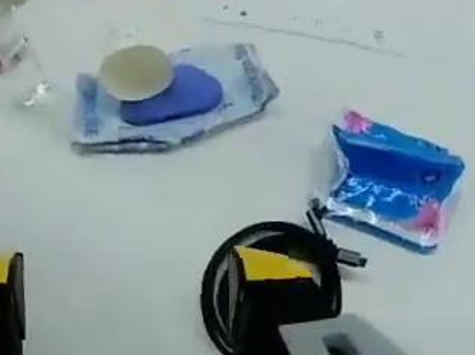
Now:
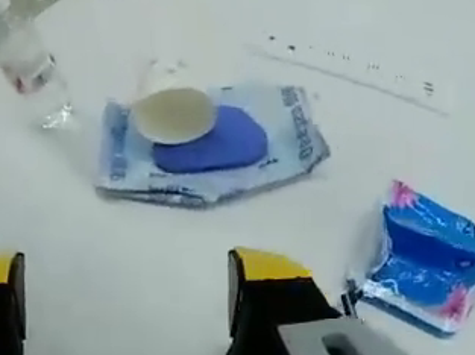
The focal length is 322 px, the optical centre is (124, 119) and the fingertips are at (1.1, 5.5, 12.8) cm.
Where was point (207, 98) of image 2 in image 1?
[162, 54]
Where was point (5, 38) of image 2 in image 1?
out of view
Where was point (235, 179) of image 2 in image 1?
[195, 125]
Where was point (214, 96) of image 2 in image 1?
[173, 58]
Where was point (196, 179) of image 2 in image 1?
[160, 128]
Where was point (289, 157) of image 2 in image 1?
[242, 99]
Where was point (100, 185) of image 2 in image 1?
[76, 141]
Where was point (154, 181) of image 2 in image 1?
[123, 132]
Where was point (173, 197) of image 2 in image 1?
[141, 145]
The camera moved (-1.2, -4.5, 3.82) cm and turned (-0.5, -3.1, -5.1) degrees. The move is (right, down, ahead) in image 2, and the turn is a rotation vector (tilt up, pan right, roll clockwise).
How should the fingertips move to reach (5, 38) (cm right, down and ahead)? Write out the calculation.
Match in image 1: out of view, so can't triangulate
Depth: about 30.6 cm
Right of the camera: about -12.2 cm
Down from the camera: about -8.3 cm
Offset = (right, down, depth) - fingertips = (-12.2, -8.3, 30.6) - (1.1, 5.5, 12.8) = (-13.3, -13.8, 17.8) cm
Between the fingers? no
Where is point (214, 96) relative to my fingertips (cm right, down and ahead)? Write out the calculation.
Match in image 1: (173, 58)
Lens distortion: small
With the camera's turn undone = (173, 58) rotated by (0.5, 3.1, 5.1) degrees = (197, 60)
Shift in y = 60 - 96 = -36 px
Pixels from centre = 60 - 119 = -59 px
Depth = (focal length * move down - pixels from centre * move ahead) / shift = (322 * (-4.5) - (-59) * 3.82) / (-36) = (-1449 - (-225.38)) / (-36) = -1223.62 / (-36) = 34.0 cm
Right of the camera: about 9.8 cm
Down from the camera: about -2.5 cm
Offset = (right, down, depth) - fingertips = (9.8, -2.5, 34.0) - (1.1, 5.5, 12.8) = (8.7, -8.0, 21.2) cm
Between the fingers? no
